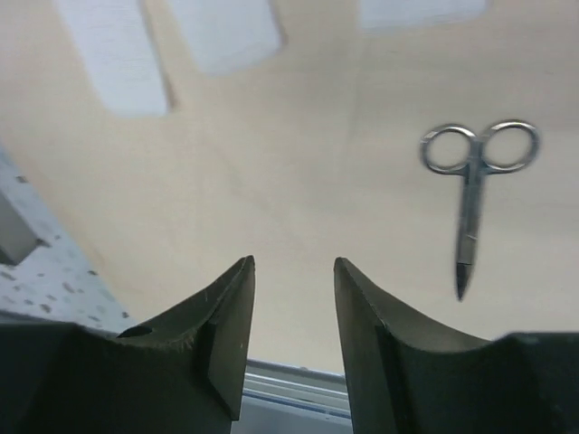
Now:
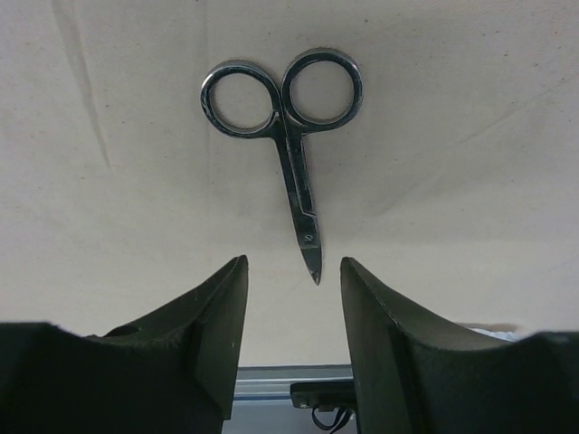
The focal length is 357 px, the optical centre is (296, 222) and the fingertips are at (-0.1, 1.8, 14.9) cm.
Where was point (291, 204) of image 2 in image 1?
[459, 226]
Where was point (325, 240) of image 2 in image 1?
[478, 258]
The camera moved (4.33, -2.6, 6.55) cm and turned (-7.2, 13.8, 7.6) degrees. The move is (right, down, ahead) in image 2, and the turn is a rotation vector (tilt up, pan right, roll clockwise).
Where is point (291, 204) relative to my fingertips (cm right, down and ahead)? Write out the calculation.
Same point in image 1: (459, 226)
Lens distortion: small
With the camera's turn undone = (459, 226) rotated by (7.2, -13.8, -7.6) degrees = (361, 167)
Parallax in x = 361 - 291 = 70 px
Pixels from centre = 361 - 296 = 65 px
Depth = (focal length * move right - pixels from centre * move ahead) / parallax = (357 * 4.33 - 65 * 6.55) / 70 = (1545.81 - 425.75) / 70 = 1120.06 / 70 = 16.0 cm
Right of the camera = (x - centre x) * depth / focal length = (291 - 296) * 16.0 / 357 = -0.2 cm
Down from the camera = (y - centre y) * depth / focal length = (204 - 222) * 16.0 / 357 = -0.8 cm
Offset = (right, down, depth) - fingertips = (-0.2, -0.8, 16.0) - (-0.1, 1.8, 14.9) = (-0.1, -2.6, 1.1) cm
Between the fingers? no
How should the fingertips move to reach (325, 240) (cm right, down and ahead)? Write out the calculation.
Same point in image 1: (478, 258)
Lens distortion: small
With the camera's turn undone = (478, 258) rotated by (7.2, -13.8, -7.6) degrees = (380, 195)
Parallax in x = 380 - 325 = 55 px
Pixels from centre = 380 - 296 = 84 px
Depth = (focal length * move right - pixels from centre * move ahead) / parallax = (357 * 4.33 - 84 * 6.55) / 55 = (1545.81 - 550.2) / 55 = 995.61 / 55 = 18.1 cm
Right of the camera = (x - centre x) * depth / focal length = (325 - 296) * 18.1 / 357 = 1.5 cm
Down from the camera = (y - centre y) * depth / focal length = (240 - 222) * 18.1 / 357 = 0.9 cm
Offset = (right, down, depth) - fingertips = (1.5, 0.9, 18.1) - (-0.1, 1.8, 14.9) = (1.6, -0.9, 3.2) cm
Between the fingers? no
